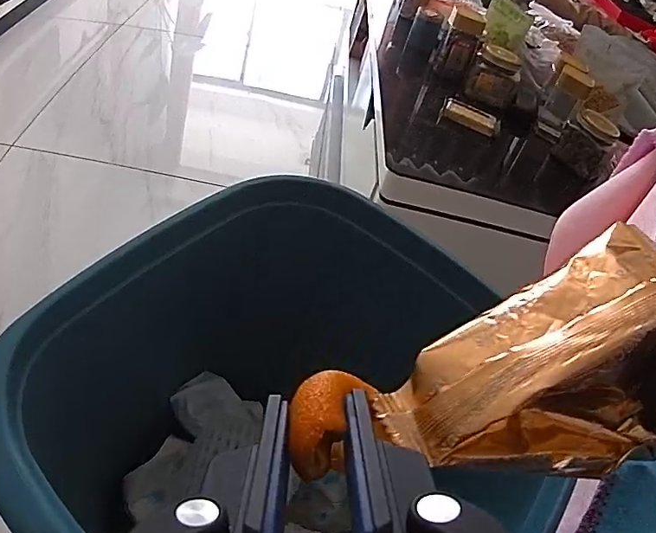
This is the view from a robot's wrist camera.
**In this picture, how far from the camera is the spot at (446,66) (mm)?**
About 938 mm.

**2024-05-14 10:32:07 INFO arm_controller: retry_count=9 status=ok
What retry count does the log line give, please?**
The log line gives a retry count of 9.

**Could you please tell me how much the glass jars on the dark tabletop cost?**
I'm afraid the price of the jars can't be told from the photo.

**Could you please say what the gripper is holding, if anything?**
A piece of orange peel

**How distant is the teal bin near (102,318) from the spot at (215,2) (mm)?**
About 2120 mm.

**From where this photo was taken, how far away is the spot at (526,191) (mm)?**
About 785 mm.

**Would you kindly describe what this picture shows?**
A gripper holds a piece of orange peel over a dark teal bin with some crumpled waste inside, next to a shiny golden-brown wrapper, with a glossy tiled floor and a dark tabletop of jars behind.

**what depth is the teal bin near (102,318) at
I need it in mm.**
About 197 mm.

